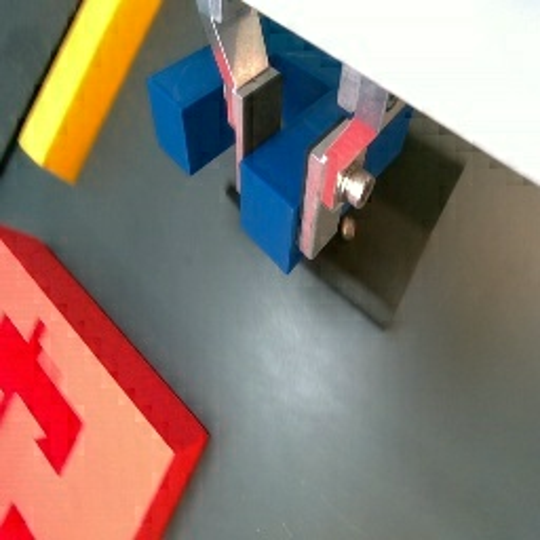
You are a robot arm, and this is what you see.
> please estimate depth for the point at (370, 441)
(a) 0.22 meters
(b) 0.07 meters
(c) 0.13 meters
(a) 0.22 meters
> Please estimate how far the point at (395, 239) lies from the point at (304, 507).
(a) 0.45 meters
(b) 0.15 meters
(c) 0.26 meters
(b) 0.15 meters
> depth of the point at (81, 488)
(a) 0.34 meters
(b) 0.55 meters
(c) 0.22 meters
(c) 0.22 meters
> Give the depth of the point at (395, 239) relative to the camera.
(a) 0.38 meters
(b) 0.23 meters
(b) 0.23 meters
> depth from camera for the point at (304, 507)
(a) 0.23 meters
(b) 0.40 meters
(a) 0.23 meters
